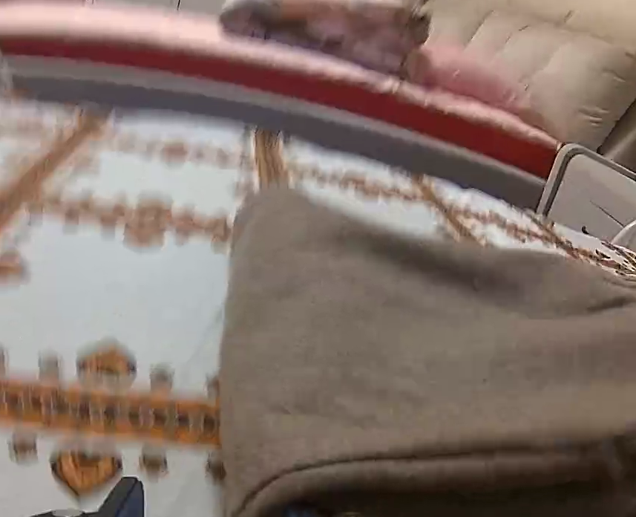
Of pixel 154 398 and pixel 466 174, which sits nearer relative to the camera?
pixel 154 398

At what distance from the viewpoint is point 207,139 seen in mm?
626

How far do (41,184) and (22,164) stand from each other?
54mm

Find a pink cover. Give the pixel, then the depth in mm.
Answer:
(148,42), 1141 mm

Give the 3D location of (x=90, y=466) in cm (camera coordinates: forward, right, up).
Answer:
(17.6, -8.0, -7.3)

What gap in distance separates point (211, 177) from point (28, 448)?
1.176ft

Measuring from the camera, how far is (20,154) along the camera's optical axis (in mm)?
444

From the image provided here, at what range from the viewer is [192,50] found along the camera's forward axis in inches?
45.96

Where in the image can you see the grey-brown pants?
(445, 369)

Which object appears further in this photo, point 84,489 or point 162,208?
point 162,208

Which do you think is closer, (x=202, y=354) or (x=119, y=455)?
(x=119, y=455)

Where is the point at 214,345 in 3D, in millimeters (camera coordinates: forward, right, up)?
(272, -52, -43)

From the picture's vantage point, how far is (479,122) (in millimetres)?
1372

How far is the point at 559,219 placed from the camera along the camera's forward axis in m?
1.377

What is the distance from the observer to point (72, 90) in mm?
1087

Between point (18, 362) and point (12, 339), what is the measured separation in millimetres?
19

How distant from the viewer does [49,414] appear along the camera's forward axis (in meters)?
0.193

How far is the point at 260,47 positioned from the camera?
128.3 centimetres

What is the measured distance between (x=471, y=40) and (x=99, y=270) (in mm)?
2195
